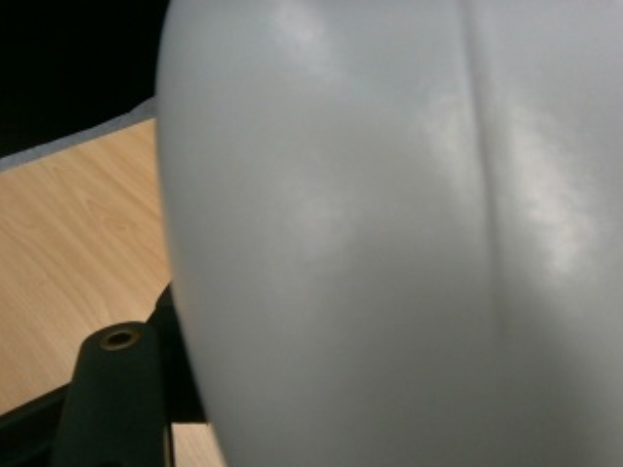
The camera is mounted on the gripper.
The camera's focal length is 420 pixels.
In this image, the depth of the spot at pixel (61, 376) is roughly 0.330m.
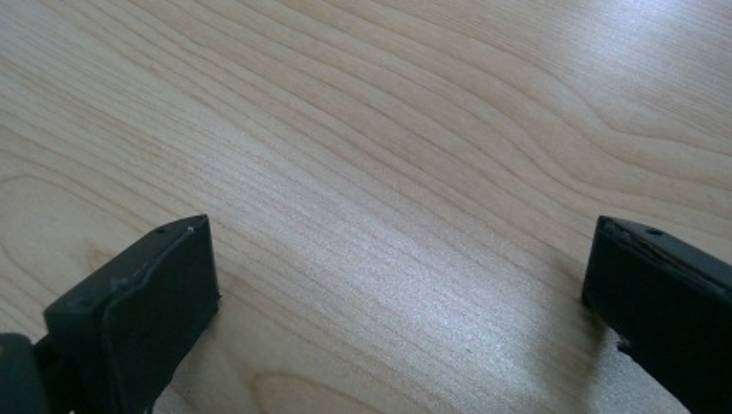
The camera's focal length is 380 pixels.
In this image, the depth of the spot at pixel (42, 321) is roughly 0.095m.
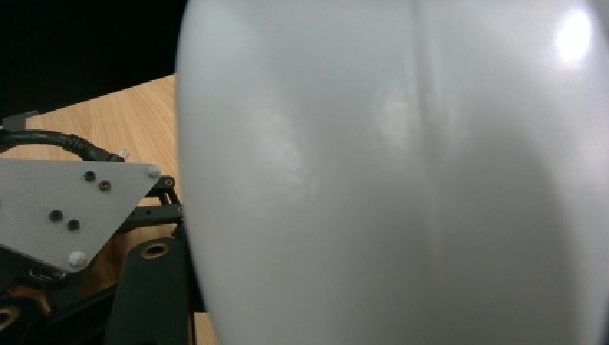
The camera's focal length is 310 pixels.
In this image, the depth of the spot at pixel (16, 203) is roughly 0.125m.
